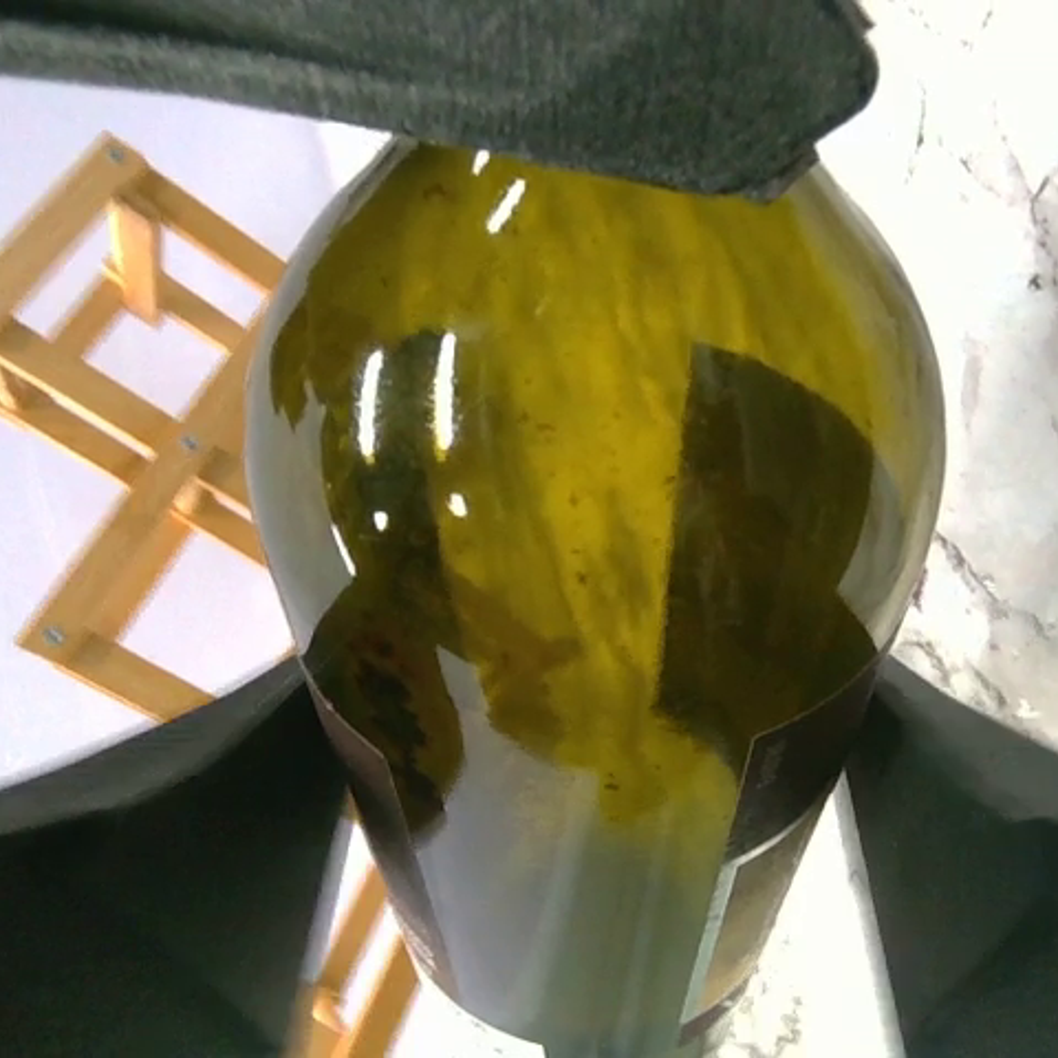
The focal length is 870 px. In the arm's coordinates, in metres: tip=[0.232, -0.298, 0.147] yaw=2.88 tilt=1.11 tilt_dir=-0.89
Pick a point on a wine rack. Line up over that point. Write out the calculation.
Wine rack: pixel (177, 463)
Spot straight below the gripper: (1056, 527)
Offset right in the picture ≈ -0.334 m
Offset up in the picture ≈ -0.029 m (measured in the arm's xy plane; from this camera angle, the point appears above the landing spot)
Picture right, in the arm's axes = (cos(yaw), sin(yaw)) = (cos(2.88), sin(2.88)) = (-0.966, 0.259)
Picture up, in the arm's axes = (-sin(yaw), cos(yaw)) = (-0.259, -0.966)
Move = offset right × picture right + offset up × picture up = -0.334 × (-0.966, 0.259) + (-0.029) × (-0.259, -0.966) = (0.330, -0.058) m
Target = tip + move = (0.232, -0.298) + (0.330, -0.058) = (0.562, -0.356) m
Length of the move = √(0.330² + (-0.058)²) = 0.335 m
Lined up before the move (within 0.02 m)? 0.335 ≥ 0.02, so no
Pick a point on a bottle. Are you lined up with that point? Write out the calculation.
Bottle: pixel (594, 450)
Spot straight below the gripper: (1056, 527)
Offset right in the picture ≈ 0.059 m (measured in the arm's xy plane; from this camera angle, the point appears left of the landing spot)
Offset up in the picture ≈ 0.050 m
Picture right, in the arm's axes = (cos(yaw), sin(yaw)) = (cos(2.88), sin(2.88)) = (-0.966, 0.259)
Picture up, in the arm's axes = (-sin(yaw), cos(yaw)) = (-0.259, -0.966)
Move = offset right × picture right + offset up × picture up = 0.059 × (-0.966, 0.259) + 0.050 × (-0.259, -0.966) = (-0.070, -0.033) m
Target = tip + move = (0.232, -0.298) + (-0.070, -0.033) = (0.162, -0.331) m
Length of the move = √((-0.070)² + (-0.033)²) = 0.077 m
Lined up (within 0.02 m)? 0.077 ≥ 0.02, so no
